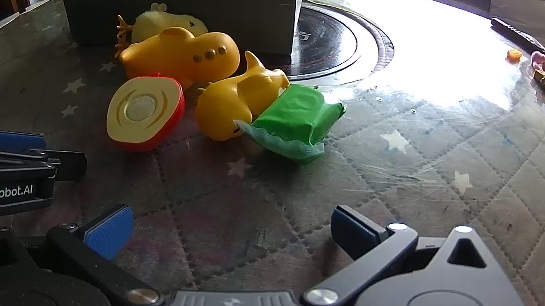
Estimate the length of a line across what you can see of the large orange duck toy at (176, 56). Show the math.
Real span ≈ 9.3 cm
Edges: (123, 50), (238, 65)
Apparent span = √((238 - 123)² + (65 - 50)²) = 116 px
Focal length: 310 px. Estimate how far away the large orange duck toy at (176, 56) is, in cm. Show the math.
Depth = focal length · real span / apparent span = 310 · 9.3 / 116 = 24.9 cm
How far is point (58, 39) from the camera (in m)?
0.386
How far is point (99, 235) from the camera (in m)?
0.092
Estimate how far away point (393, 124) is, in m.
0.218
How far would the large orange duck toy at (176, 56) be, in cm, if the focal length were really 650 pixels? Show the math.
Depth = focal length · real span / apparent span = 650 · 9.3 / 116 = 52.1 cm
